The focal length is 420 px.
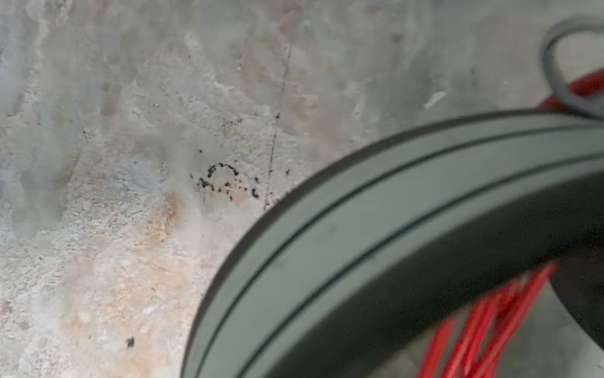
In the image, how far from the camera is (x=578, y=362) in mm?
234

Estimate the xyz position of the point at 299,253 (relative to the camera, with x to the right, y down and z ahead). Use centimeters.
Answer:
(-0.1, 0.9, 6.6)

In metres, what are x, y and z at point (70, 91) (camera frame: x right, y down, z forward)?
(-0.121, -0.048, 0.200)

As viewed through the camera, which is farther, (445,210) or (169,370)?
(169,370)

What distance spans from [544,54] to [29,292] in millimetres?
276

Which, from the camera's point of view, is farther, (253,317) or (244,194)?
(244,194)

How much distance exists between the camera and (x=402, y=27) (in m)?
0.225

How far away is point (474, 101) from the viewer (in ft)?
0.752

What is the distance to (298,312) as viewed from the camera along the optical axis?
5.7 cm

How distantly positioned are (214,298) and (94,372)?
0.170m

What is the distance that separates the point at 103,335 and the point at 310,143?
141 millimetres

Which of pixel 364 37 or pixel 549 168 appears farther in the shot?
pixel 364 37

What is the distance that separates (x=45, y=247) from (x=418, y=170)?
201 millimetres

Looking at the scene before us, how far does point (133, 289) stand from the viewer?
0.203 metres

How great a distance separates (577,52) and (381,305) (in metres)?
0.226

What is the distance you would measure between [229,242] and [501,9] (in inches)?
6.50

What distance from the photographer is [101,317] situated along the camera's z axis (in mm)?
201

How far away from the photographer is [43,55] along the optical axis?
19.8cm

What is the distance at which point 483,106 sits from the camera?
0.230m

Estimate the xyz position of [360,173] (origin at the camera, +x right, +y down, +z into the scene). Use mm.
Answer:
(8, -2, 73)

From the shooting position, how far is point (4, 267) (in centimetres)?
19.3
